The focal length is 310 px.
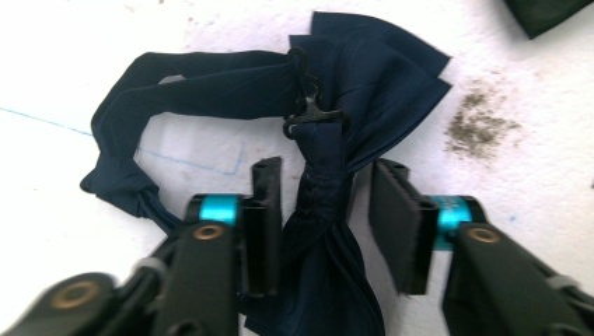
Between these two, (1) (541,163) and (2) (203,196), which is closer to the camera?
(2) (203,196)

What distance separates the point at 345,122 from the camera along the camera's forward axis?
85 mm

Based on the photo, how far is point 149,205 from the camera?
0.333 feet

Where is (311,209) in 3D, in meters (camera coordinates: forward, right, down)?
(0.090, 0.004, 0.012)

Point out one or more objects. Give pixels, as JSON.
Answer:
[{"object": "dark navy bow tie", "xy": [329, 182]}]

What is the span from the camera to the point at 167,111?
11.3 cm

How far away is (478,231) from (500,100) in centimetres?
5.9

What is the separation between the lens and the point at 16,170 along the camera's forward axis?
0.438ft

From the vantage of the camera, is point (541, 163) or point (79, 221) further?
point (79, 221)

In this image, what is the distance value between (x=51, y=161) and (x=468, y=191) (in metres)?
0.17

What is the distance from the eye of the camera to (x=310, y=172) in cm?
8.9

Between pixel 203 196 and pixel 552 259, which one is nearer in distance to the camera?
pixel 203 196

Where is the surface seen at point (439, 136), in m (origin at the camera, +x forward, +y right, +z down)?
(0.107, 0.050, -0.011)

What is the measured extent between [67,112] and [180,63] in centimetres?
6.8

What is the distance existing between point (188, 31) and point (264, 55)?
1.81 inches

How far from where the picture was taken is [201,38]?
11.9cm

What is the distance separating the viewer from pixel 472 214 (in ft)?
0.24

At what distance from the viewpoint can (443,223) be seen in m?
0.07
